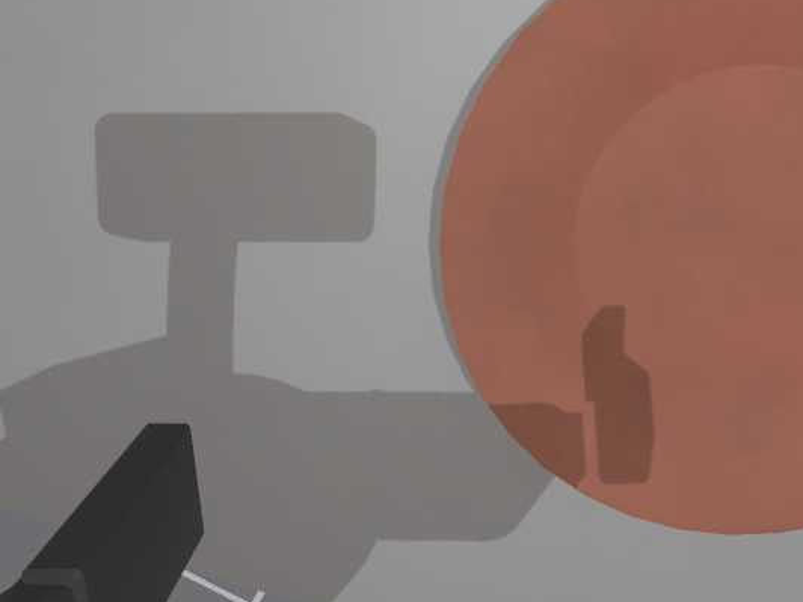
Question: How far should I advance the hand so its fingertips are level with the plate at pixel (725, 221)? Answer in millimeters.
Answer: 130mm.

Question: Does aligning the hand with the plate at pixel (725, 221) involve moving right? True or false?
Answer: true

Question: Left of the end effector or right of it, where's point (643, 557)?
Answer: Right for point (643, 557).

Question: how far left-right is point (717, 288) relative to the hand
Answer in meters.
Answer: Approximately 0.061m to the right.

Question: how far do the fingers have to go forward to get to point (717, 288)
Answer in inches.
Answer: It's 5.1in.

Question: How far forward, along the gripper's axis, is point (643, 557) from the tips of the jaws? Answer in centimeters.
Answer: That'd be 12.9cm.

